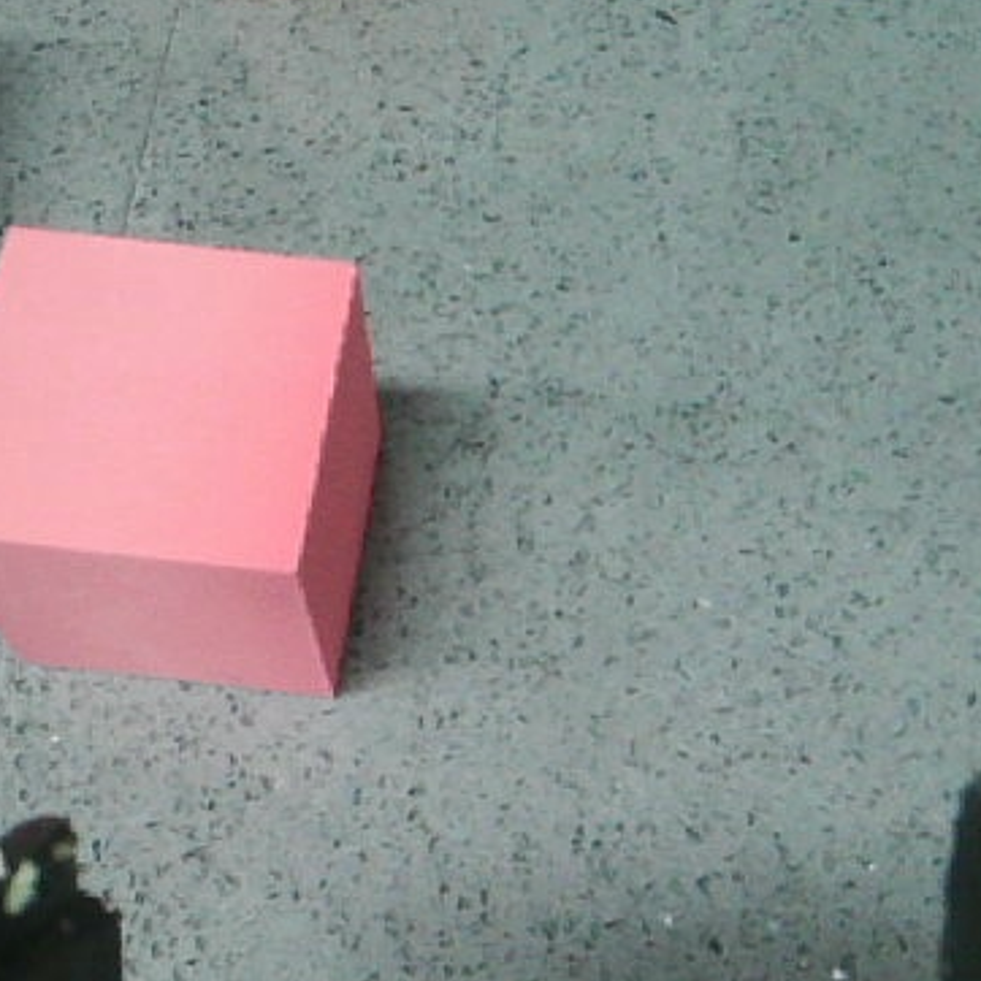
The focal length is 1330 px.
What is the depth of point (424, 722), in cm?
25.7
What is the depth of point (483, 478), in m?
0.281
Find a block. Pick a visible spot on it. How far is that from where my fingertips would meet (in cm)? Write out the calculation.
Where the fingertips would meet: at (529, 906), depth ≈ 11.7 cm
Block: at (144, 502), depth ≈ 21.0 cm
Ahead = object depth - fingertip depth = 21.0 - 11.7 = 9.3 cm
Right of the fingertips ≈ -5.8 cm
Down from the fingertips ≈ -3.8 cm
Straight-line distance = sqrt(ahead^2 + right^2 + down^2) = sqrt(9.3^2 + (-5.8)^2 + (-3.8)^2) = 11.6 cm
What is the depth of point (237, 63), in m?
0.333
